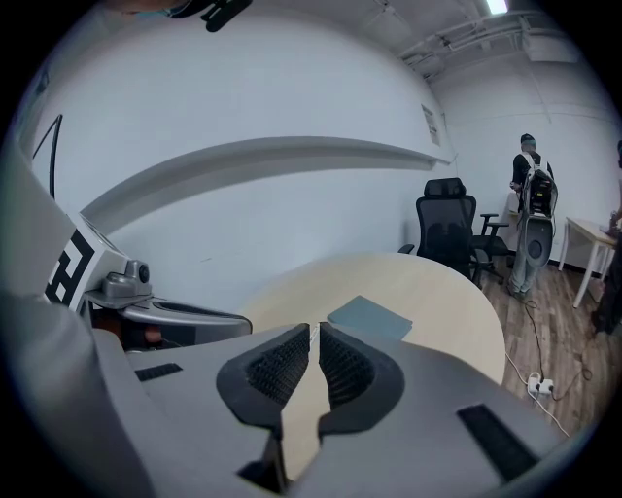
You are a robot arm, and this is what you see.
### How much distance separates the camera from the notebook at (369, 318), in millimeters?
436 millimeters

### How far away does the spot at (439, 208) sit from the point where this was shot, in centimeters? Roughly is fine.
110 centimeters

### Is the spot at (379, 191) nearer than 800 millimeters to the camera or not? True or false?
false

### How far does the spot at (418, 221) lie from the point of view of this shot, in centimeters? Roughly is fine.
171 centimeters

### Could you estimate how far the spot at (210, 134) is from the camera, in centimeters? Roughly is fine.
48 centimeters

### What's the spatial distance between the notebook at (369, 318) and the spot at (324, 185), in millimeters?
868 millimeters

